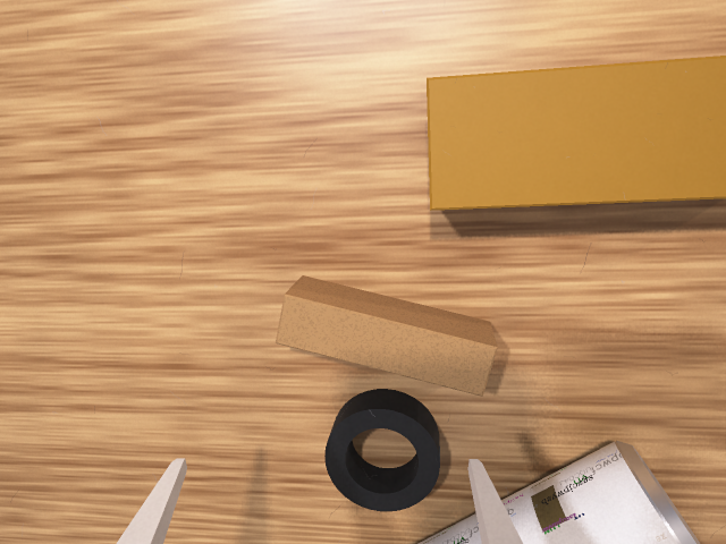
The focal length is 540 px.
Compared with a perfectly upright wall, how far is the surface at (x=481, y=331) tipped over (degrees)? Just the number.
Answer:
0
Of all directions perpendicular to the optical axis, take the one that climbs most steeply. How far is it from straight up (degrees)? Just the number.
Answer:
74
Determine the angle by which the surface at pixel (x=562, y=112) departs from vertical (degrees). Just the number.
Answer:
90
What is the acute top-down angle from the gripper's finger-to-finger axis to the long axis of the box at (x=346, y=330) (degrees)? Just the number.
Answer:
12
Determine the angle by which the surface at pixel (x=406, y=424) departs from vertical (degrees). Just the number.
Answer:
89
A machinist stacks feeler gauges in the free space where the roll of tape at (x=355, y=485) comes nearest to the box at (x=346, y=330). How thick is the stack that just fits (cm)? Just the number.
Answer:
2.2
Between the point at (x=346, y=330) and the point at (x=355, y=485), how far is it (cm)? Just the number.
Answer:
7.8
